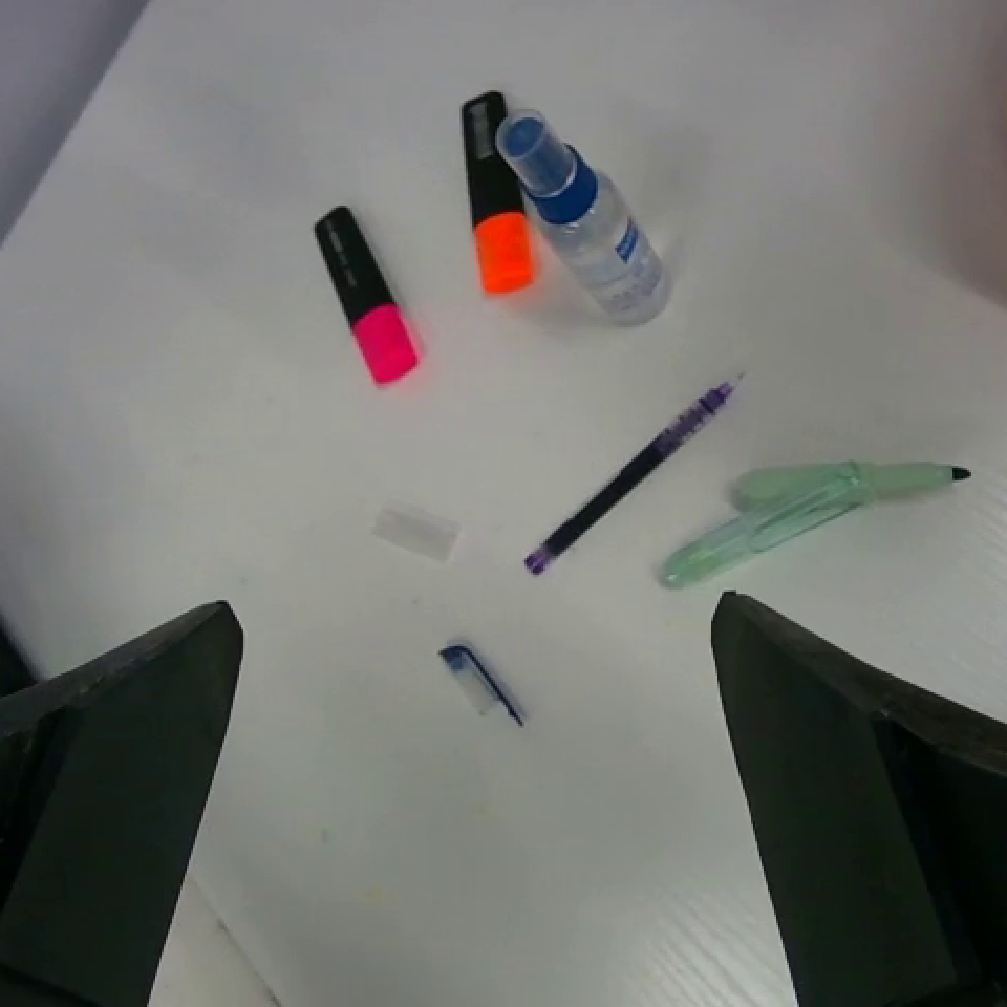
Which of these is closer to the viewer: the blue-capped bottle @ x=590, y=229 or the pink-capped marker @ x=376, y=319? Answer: blue-capped bottle
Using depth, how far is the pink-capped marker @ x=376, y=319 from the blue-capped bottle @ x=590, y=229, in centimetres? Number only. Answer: 14.7
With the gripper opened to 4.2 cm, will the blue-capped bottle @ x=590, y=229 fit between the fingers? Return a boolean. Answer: true
